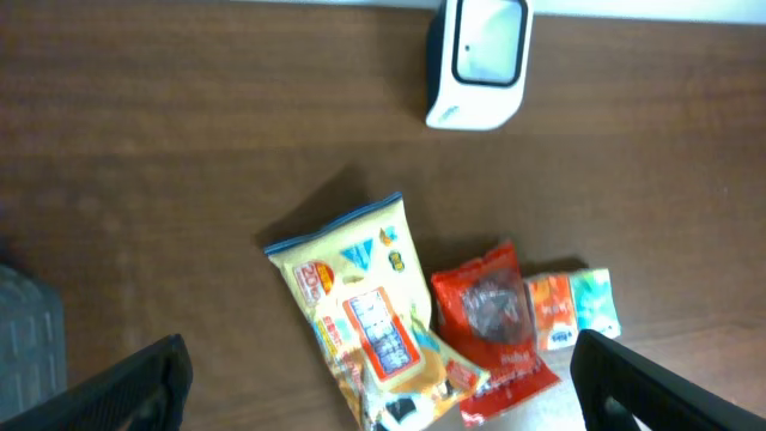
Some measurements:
Query: Are my finger tips less than 40cm off from the packet located at 350,265?
Result: yes
